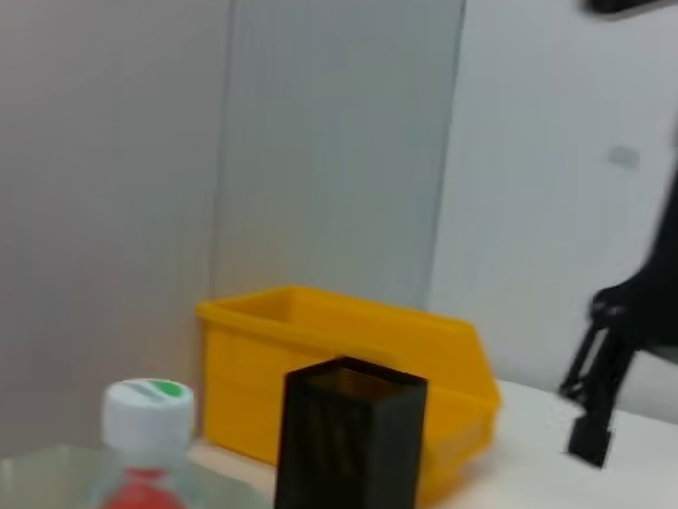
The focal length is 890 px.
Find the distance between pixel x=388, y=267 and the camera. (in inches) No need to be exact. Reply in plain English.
The camera is separated from pixel x=388, y=267 by 39in.

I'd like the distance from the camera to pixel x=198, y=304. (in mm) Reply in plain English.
Pixel x=198, y=304 lies at roughly 724mm from the camera.

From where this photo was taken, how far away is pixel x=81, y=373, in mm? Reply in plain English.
The camera sees pixel x=81, y=373 at a depth of 630mm.

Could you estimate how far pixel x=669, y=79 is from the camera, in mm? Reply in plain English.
From where the picture was taken, pixel x=669, y=79 is about 933mm away.

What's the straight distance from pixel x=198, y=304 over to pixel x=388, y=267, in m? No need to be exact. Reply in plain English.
The segment joining pixel x=198, y=304 and pixel x=388, y=267 has a length of 0.32m.

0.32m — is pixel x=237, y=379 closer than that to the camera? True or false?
False.

